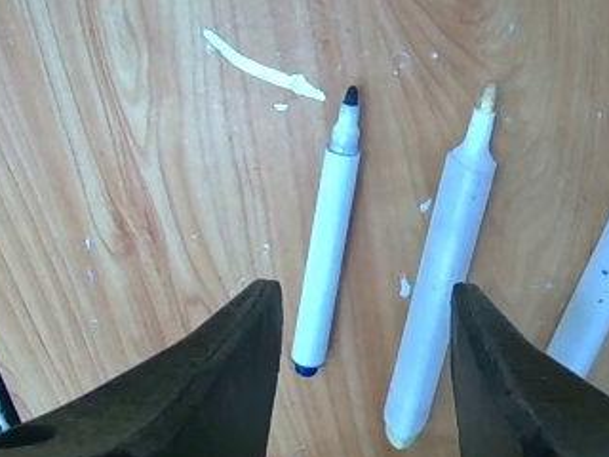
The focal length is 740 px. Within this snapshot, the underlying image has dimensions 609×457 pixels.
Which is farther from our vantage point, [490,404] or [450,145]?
[450,145]

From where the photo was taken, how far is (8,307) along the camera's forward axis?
9.53 inches

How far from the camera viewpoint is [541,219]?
0.190m

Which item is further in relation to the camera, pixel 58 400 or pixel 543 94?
pixel 58 400

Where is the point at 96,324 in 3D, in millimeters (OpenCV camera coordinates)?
(-63, 29, 238)

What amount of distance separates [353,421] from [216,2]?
0.131m

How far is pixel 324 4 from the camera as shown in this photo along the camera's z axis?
178 millimetres

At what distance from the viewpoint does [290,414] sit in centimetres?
23.8

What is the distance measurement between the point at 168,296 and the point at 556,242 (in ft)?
0.373

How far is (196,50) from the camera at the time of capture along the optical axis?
19.1 cm

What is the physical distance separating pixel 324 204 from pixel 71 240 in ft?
0.258

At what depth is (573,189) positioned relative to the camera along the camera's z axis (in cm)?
18.4

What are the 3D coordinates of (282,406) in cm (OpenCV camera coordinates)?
(-0.6, 5.6, 23.7)

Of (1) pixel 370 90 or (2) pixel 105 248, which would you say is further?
(2) pixel 105 248

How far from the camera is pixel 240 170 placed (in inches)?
7.99

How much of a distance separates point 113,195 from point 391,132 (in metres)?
0.081

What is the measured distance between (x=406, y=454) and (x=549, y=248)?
0.085 m

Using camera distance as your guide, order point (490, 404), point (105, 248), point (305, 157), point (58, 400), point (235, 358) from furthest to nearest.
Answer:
point (58, 400) → point (105, 248) → point (305, 157) → point (235, 358) → point (490, 404)

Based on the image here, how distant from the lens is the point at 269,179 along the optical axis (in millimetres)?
202

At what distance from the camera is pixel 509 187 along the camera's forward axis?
18.8cm

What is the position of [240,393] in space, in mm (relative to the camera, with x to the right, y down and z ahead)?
(-9, 24, 112)

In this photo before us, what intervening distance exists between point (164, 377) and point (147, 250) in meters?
0.127

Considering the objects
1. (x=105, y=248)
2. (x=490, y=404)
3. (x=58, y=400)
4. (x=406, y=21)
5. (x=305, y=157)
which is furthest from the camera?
(x=58, y=400)
